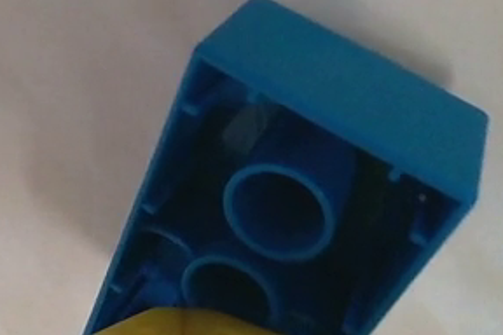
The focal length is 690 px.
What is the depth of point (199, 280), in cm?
9.0
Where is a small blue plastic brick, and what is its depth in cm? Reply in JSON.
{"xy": [313, 171], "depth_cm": 7.5}
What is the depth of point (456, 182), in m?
0.07
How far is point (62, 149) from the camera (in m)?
0.12
